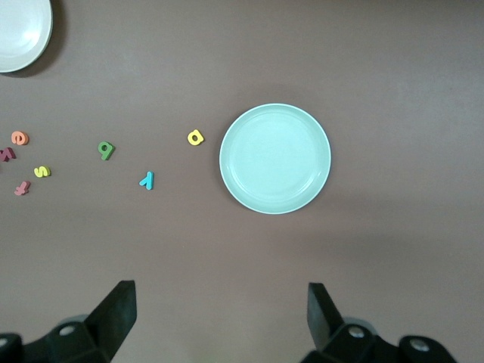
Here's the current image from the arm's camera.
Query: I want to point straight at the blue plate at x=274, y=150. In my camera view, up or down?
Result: Up.
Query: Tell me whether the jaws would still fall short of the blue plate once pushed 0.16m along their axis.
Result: Yes.
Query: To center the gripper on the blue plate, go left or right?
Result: Right.
